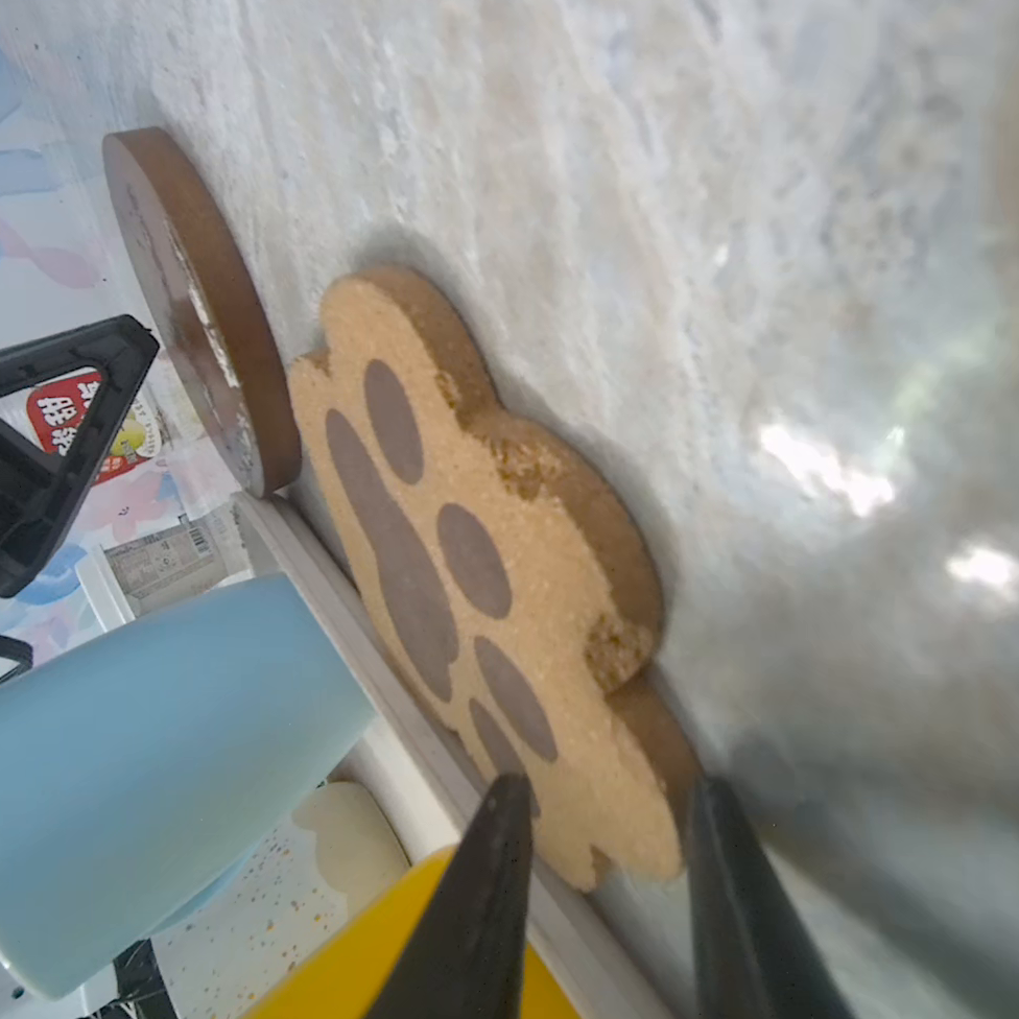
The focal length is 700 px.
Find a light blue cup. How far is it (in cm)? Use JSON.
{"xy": [121, 768], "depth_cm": 19.0}
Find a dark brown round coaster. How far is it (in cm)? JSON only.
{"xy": [191, 268], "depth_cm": 17.6}
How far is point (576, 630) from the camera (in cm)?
9.4
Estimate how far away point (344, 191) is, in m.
0.118
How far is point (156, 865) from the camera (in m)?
0.191
